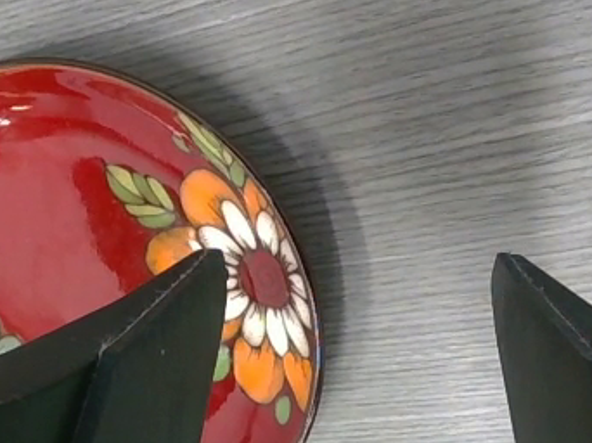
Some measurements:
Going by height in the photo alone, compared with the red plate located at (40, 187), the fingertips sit lower.
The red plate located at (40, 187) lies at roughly 20.9cm from the camera.
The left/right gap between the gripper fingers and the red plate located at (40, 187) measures 9.9cm to the left.
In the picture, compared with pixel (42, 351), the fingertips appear higher.
